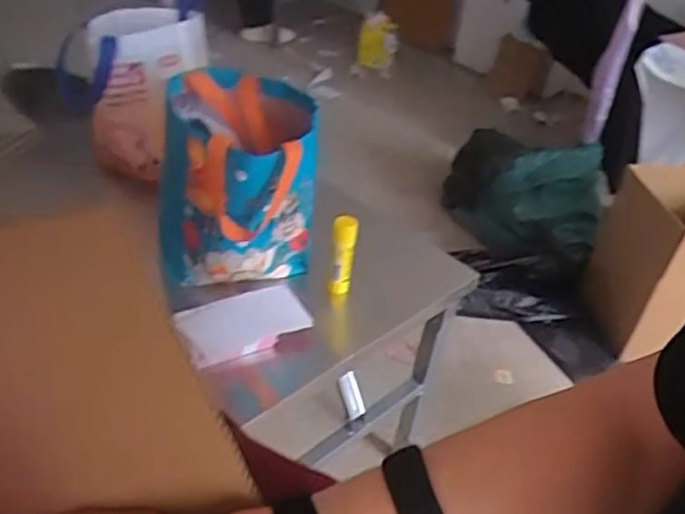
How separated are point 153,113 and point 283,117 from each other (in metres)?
0.232

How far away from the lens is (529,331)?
171.4 centimetres

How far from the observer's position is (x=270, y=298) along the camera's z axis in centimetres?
92.2

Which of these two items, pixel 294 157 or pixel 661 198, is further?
pixel 661 198

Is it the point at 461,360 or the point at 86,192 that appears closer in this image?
the point at 86,192

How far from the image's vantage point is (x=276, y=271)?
38.04 inches

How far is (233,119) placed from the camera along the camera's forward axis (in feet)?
3.384

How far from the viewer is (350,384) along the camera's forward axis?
1.040 meters

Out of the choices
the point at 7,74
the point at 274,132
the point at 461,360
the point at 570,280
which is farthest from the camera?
the point at 7,74

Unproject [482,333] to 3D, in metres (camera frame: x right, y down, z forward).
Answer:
(0.347, 0.190, 1.643)

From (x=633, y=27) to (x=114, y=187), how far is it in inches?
62.02

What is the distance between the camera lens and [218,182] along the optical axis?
2.743 ft

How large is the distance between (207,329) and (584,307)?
1.223 meters

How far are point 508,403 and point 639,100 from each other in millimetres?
1101

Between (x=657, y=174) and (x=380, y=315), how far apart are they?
87.7cm

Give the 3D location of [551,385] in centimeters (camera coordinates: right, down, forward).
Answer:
(51.2, 31.4, 162.7)

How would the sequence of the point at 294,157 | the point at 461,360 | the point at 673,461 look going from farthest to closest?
the point at 461,360 → the point at 294,157 → the point at 673,461

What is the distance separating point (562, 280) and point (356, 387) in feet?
3.241

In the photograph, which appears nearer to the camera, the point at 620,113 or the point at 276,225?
the point at 276,225

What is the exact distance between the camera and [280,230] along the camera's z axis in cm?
91.0

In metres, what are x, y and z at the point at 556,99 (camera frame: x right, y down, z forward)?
(0.862, -0.635, 2.681)

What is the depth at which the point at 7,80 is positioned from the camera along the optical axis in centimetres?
251.0

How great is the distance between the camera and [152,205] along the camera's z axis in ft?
3.863
